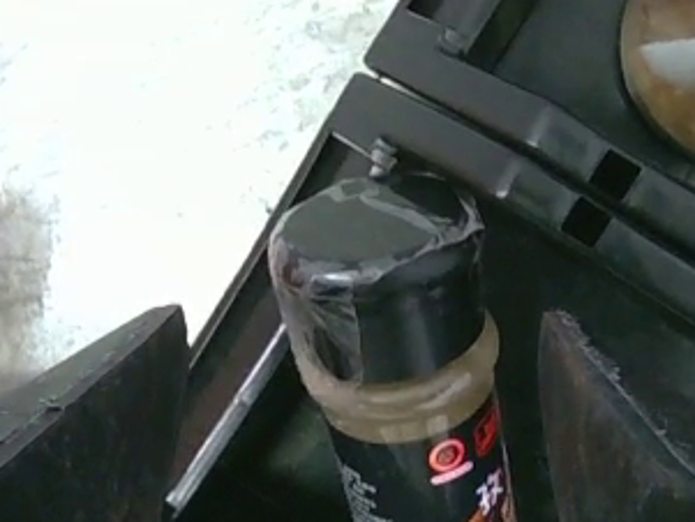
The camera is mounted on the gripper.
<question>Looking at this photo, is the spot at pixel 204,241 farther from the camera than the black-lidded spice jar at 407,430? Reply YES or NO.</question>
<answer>YES</answer>
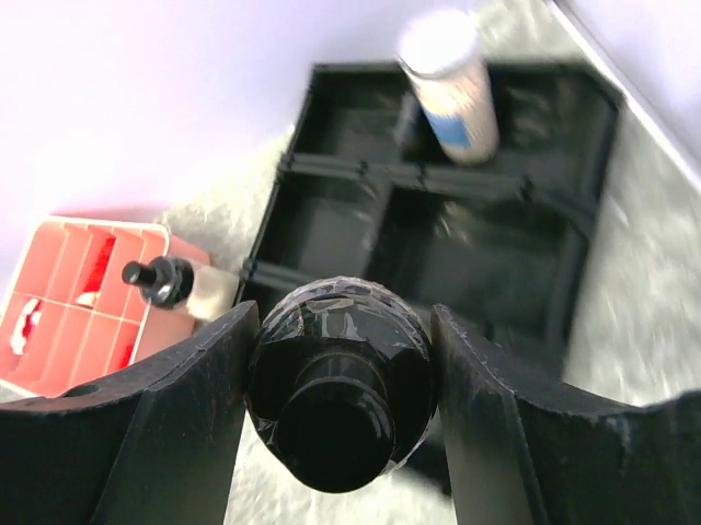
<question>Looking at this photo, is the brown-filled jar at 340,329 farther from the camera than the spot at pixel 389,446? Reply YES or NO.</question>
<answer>YES</answer>
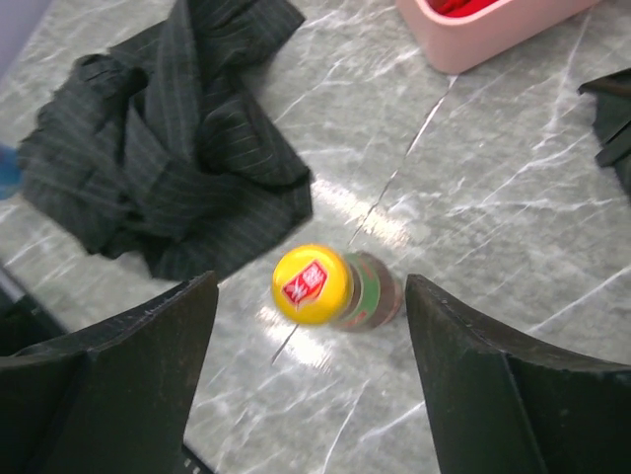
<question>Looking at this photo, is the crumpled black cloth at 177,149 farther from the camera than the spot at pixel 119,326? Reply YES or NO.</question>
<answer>YES</answer>
